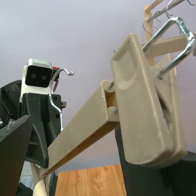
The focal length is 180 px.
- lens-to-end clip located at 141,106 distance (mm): 66
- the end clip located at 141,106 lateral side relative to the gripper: right
